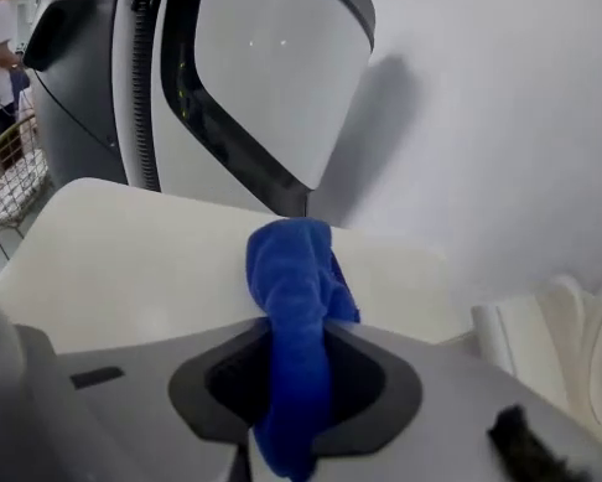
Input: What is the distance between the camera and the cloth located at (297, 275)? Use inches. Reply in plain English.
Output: Looking through the camera, the cloth located at (297, 275) is about 3.6 in away.
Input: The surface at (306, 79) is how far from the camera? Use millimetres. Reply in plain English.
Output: In this image, the depth of the surface at (306, 79) is roughly 206 mm.
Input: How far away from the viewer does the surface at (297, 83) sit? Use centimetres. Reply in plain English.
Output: Along the camera's viewing axis, the surface at (297, 83) is 20.6 cm out.
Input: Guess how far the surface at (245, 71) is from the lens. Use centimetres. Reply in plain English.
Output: The camera is separated from the surface at (245, 71) by 17.6 cm.
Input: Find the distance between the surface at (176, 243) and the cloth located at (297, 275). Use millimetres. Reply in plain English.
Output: Straight-line distance, the surface at (176, 243) to the cloth located at (297, 275): 106 mm.
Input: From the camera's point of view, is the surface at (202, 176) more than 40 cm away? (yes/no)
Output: No
